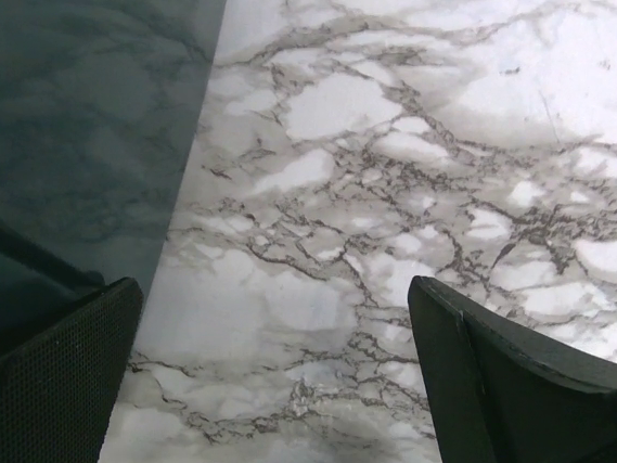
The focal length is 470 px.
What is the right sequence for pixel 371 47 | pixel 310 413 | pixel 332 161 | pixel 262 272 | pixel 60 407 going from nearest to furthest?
pixel 60 407 → pixel 310 413 → pixel 262 272 → pixel 332 161 → pixel 371 47

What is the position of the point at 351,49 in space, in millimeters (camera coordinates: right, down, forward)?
(23, -99, 256)

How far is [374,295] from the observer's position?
197 mm

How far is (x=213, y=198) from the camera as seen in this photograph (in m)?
0.221

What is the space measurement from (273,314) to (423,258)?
2.68 inches

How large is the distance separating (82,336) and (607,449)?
0.340ft

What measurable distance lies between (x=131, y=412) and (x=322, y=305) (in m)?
0.087

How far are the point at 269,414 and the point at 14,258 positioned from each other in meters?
0.112

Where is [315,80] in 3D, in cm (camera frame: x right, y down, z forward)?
(0.3, -8.0, 24.8)

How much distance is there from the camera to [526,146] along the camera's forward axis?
224 millimetres

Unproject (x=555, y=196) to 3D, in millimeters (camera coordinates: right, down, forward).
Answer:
(110, -16, 212)

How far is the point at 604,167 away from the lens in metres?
0.217

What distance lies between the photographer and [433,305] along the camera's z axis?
129 mm

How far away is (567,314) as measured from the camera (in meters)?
0.190

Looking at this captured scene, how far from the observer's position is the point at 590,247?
20.1 centimetres

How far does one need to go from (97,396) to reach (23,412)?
1.29 inches

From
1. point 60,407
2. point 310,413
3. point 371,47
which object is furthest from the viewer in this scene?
point 371,47

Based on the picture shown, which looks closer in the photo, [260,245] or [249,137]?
[260,245]

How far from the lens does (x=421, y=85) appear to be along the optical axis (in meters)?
0.243

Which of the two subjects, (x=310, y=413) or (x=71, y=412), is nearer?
(x=71, y=412)

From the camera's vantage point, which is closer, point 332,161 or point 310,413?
point 310,413

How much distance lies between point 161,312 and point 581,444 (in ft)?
0.551

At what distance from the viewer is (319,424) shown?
17.7cm
